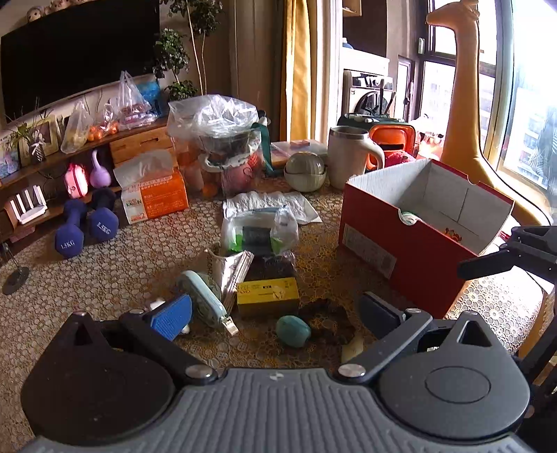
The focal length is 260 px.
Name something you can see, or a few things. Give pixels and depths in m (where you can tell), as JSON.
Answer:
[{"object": "tissue box", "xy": [155, 196], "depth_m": 0.457}, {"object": "lidded bowl", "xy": [306, 169], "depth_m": 0.515}, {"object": "white cloth", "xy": [267, 202]}, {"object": "red cardboard box", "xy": [368, 244], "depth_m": 0.347}, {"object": "clear bag", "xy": [259, 235]}, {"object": "yellow box", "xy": [267, 296], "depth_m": 0.284}]

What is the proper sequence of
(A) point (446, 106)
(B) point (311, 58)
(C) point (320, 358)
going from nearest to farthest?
1. (C) point (320, 358)
2. (B) point (311, 58)
3. (A) point (446, 106)

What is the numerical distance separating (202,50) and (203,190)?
4.851 ft

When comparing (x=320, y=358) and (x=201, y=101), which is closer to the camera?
(x=320, y=358)

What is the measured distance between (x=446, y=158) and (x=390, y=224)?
884 millimetres

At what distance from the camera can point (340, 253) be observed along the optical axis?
389mm

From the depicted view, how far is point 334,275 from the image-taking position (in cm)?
35.1

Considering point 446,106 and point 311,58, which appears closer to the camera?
point 311,58

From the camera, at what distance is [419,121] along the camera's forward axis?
2324 millimetres

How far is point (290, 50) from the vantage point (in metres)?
1.323

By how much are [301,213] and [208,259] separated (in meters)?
0.222

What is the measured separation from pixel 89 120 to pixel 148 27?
732 mm

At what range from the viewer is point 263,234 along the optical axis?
14.27 inches

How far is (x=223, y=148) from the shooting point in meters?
0.496

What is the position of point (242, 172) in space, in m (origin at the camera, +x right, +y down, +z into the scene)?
(-0.068, -0.124, 0.530)

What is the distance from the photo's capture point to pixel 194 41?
4.426 feet

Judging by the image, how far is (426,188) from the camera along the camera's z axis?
0.497m

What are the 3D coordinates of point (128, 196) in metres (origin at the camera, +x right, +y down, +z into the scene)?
(-0.275, -0.066, 0.432)
